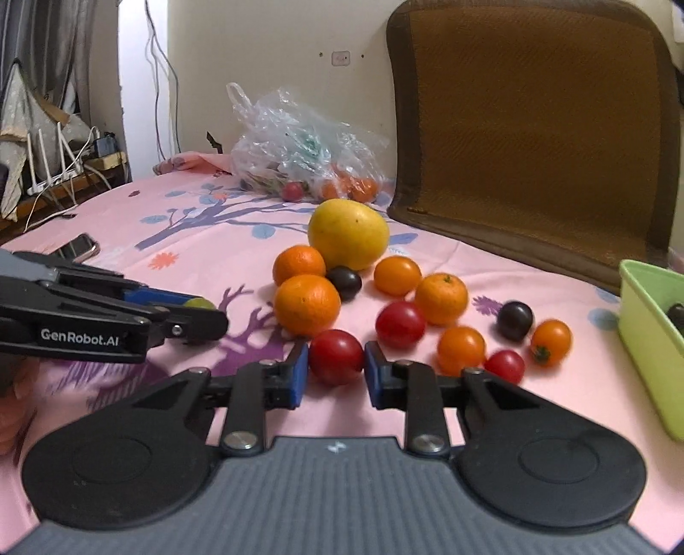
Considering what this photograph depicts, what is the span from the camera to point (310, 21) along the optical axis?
1.337ft

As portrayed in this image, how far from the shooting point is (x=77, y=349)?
9.0cm

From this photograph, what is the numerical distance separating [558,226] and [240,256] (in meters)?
0.36

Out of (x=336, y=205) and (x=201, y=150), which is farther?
(x=201, y=150)

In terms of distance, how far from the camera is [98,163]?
64.1 centimetres

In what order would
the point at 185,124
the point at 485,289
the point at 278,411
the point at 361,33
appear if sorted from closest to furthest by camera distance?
the point at 278,411
the point at 485,289
the point at 361,33
the point at 185,124

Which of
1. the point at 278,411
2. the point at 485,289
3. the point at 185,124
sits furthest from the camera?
the point at 185,124

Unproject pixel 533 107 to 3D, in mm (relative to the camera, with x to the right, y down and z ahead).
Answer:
(232, -191, 280)

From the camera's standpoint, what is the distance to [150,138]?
28.36 inches

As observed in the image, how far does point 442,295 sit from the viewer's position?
19.7 cm

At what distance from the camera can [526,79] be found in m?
0.27

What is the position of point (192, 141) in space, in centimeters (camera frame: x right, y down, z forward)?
(-37.2, -34.1, 72.8)

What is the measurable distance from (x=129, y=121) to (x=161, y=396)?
2.877 ft

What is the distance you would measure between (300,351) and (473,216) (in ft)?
1.07

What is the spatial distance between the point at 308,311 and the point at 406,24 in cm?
39.5

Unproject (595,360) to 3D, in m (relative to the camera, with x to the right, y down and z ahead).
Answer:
(0.184, 0.063, 0.160)

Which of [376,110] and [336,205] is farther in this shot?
[376,110]

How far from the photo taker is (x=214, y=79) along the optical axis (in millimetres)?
590

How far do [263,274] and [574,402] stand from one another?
250mm

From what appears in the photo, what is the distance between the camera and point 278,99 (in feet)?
1.56

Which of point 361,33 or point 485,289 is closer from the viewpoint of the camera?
point 485,289

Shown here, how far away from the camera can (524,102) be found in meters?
0.28

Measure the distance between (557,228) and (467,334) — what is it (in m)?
0.26
